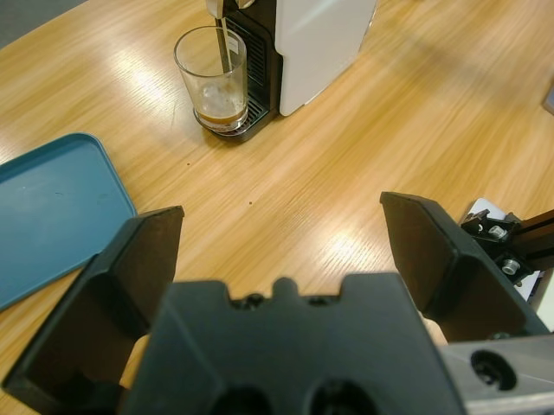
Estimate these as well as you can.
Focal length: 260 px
Q1. Not the pixel distance, the real one: how far is the surface at (232, 276) from the little coffee @ (219, 113)?
[A] 4cm [B] 19cm [C] 2cm [D] 9cm
A1. B

Q2. Not the pixel distance, the real one: how far is the surface at (71, 45) from the surface at (97, 181)?
[A] 26cm [B] 13cm
A2. A

Q3. Not the pixel distance, the real one: how far is the surface at (490, 197) from the surface at (41, 252)?
[A] 101cm [B] 180cm [C] 57cm
A3. C

